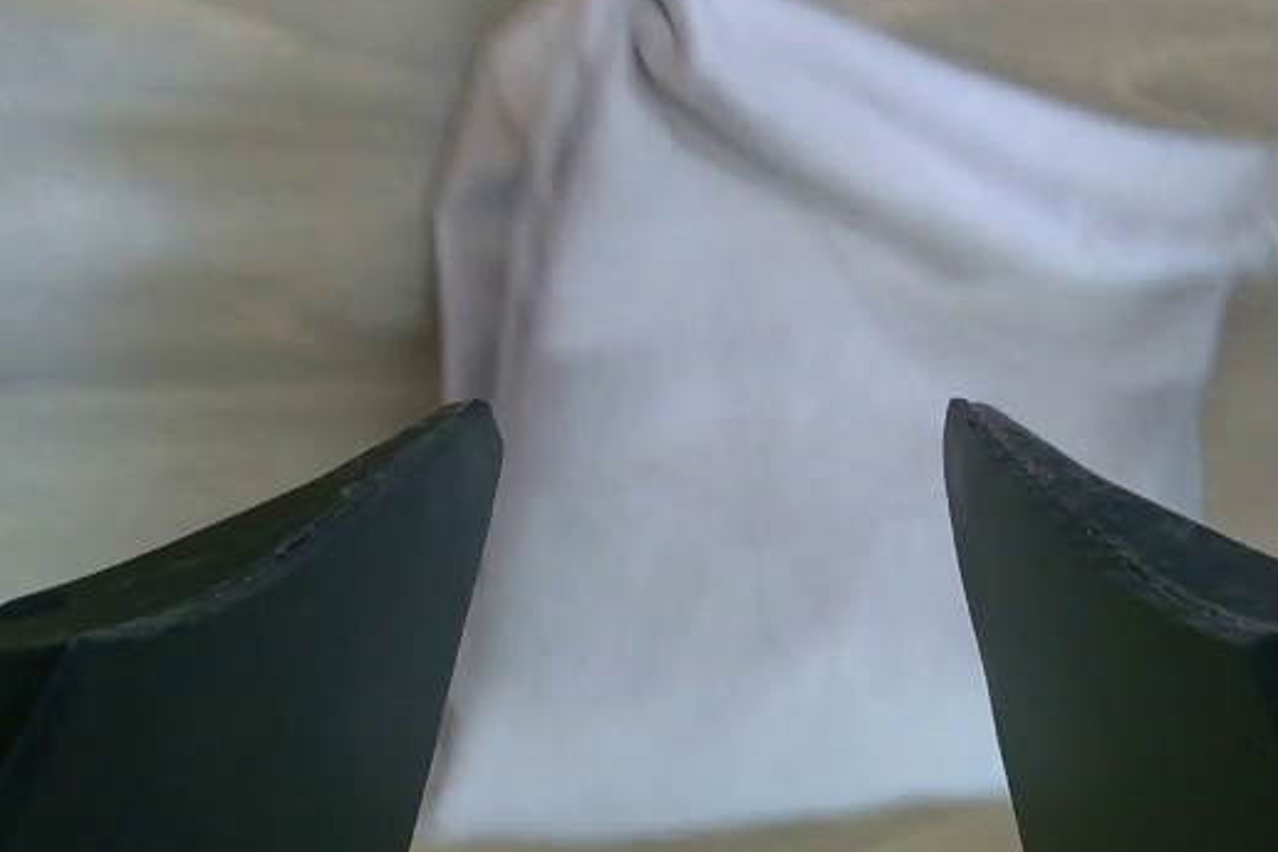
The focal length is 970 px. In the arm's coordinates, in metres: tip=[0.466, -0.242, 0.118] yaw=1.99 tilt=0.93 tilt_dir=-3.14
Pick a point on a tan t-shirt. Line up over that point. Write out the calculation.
Tan t-shirt: pixel (825, 449)
Where the gripper would land: (560, 363)
Error right in the picture ≈ 0.074 m
Error up in the picture ≈ -0.029 m
Picture right, in the arm's axes = (cos(yaw), sin(yaw)) = (cos(1.99), sin(1.99)) = (-0.407, 0.913)
Picture up, in the arm's axes = (-sin(yaw), cos(yaw)) = (-0.913, -0.407)
Move = error right × picture right + error up × picture up = 0.074 × (-0.407, 0.913) + (-0.029) × (-0.913, -0.407) = (-0.004, 0.079) m
Goal = tip + move = (0.466, -0.242) + (-0.004, 0.079) = (0.462, -0.163) m
Length of the move = √((-0.004)² + 0.079²) = 0.079 m
Lined up already (within 0.02 m)? 0.079 ≥ 0.02, so no
